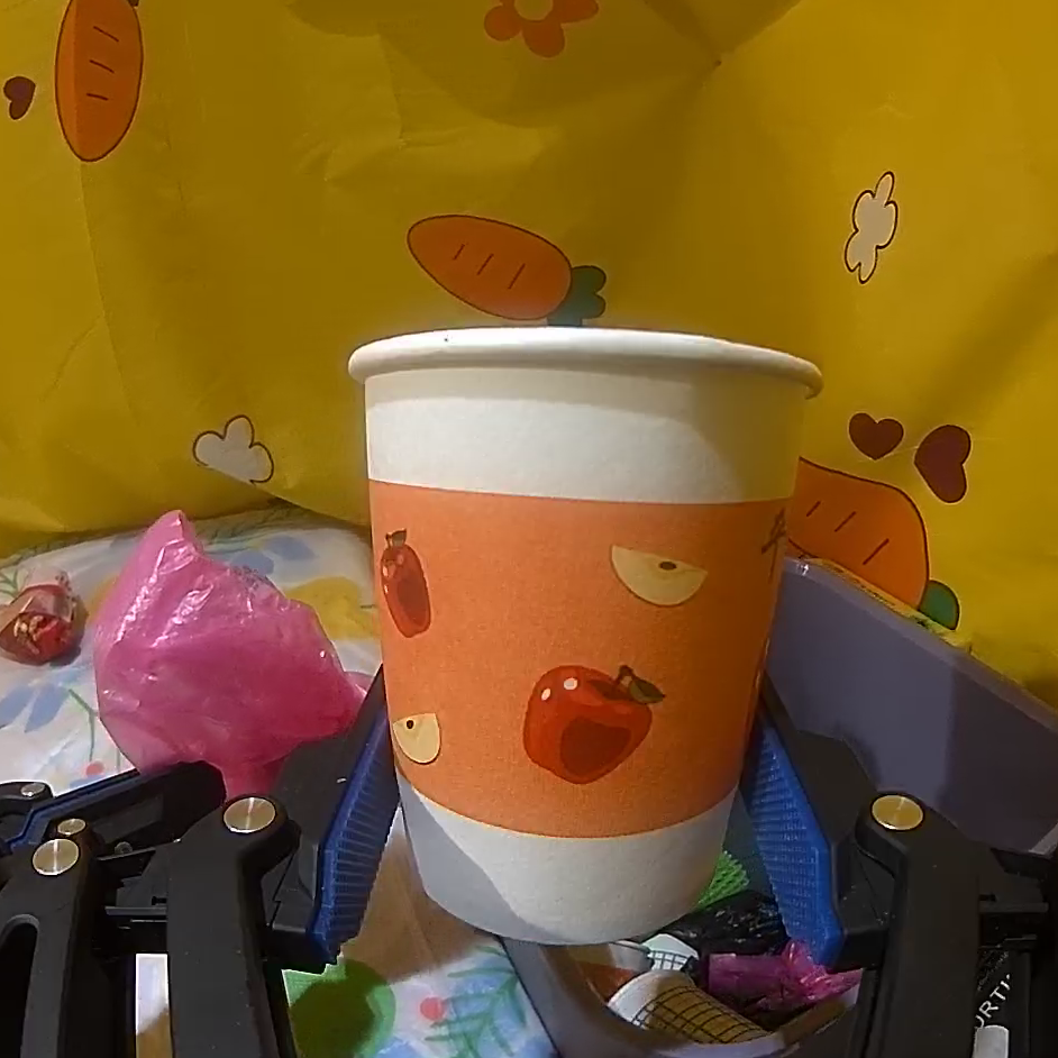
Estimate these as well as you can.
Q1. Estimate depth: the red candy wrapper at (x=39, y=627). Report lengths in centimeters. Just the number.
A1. 37.2

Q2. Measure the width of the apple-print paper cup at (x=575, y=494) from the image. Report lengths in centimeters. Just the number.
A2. 5.1

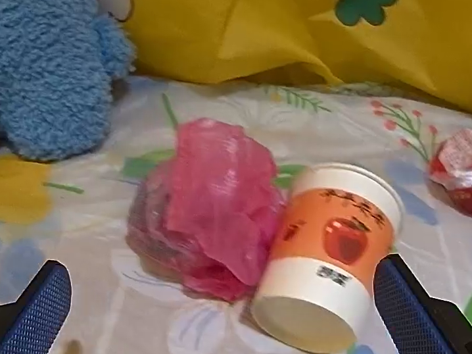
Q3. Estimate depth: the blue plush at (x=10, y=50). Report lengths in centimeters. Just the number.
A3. 22.7

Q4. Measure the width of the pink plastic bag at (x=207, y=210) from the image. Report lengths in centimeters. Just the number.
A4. 6.8

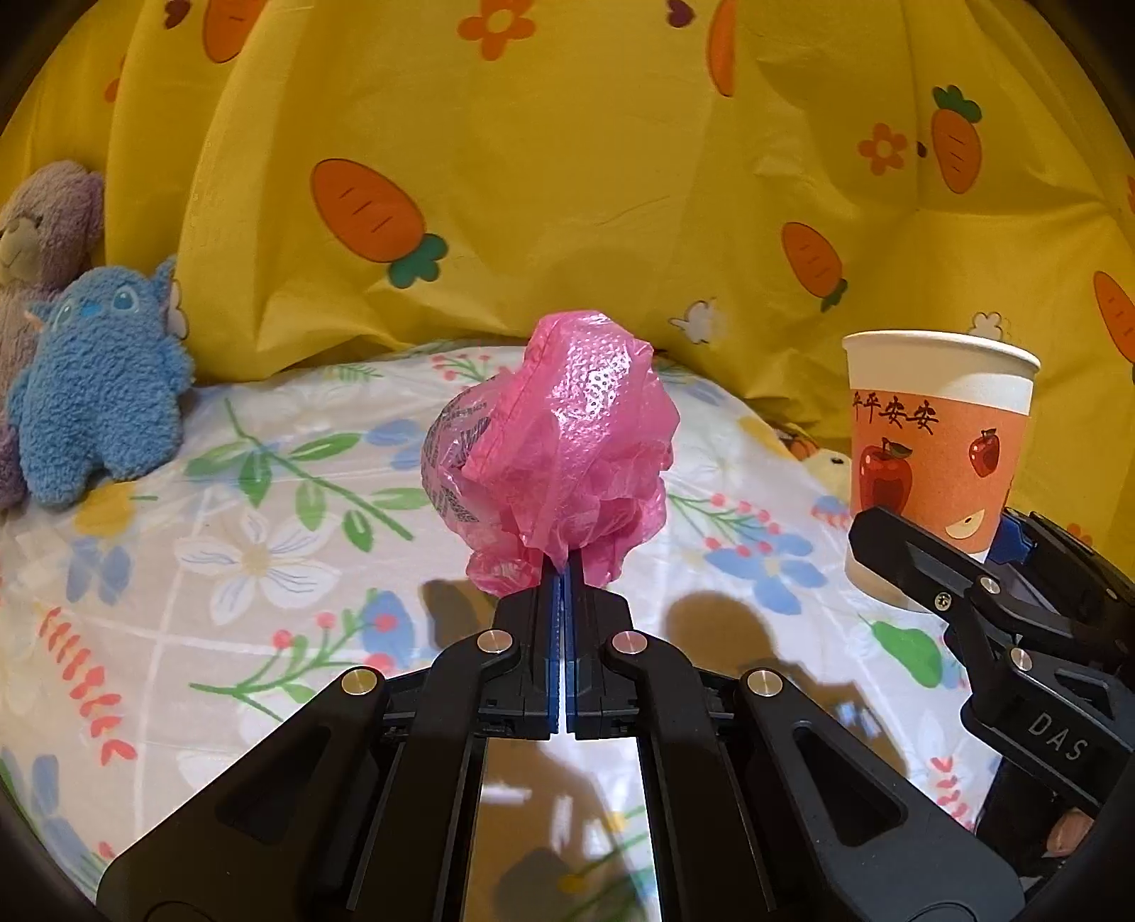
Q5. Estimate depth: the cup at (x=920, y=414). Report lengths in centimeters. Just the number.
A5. 8.7

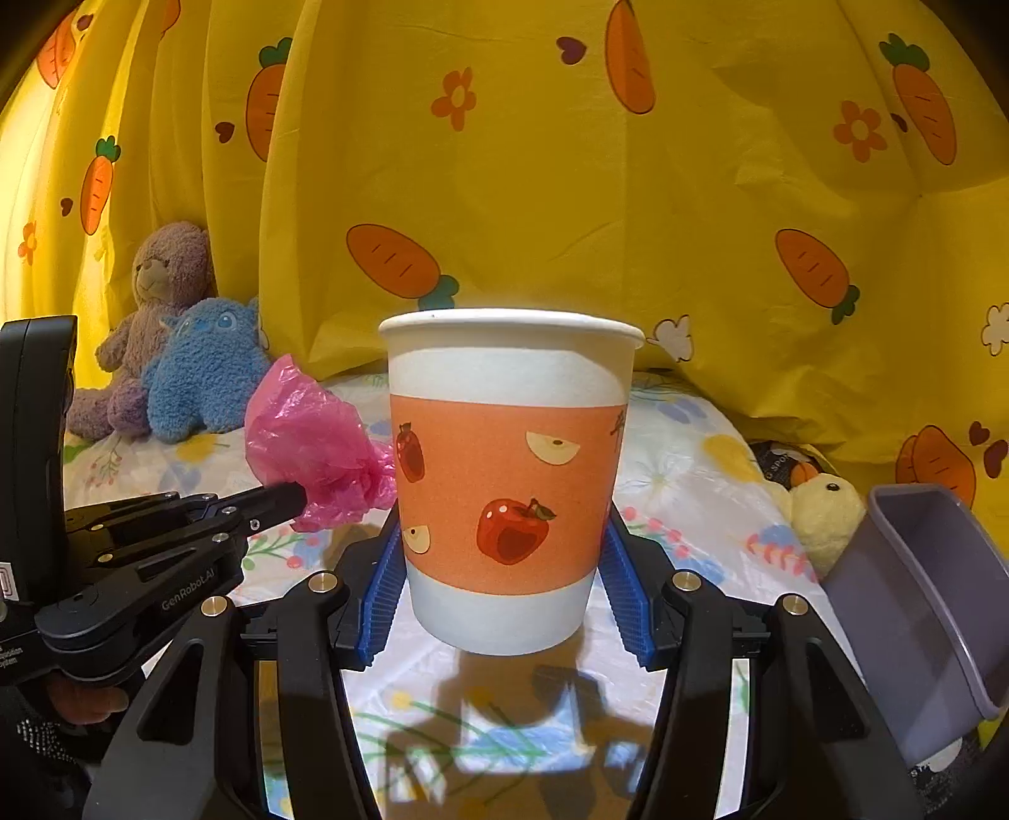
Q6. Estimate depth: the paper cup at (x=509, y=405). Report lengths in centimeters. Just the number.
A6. 7.3

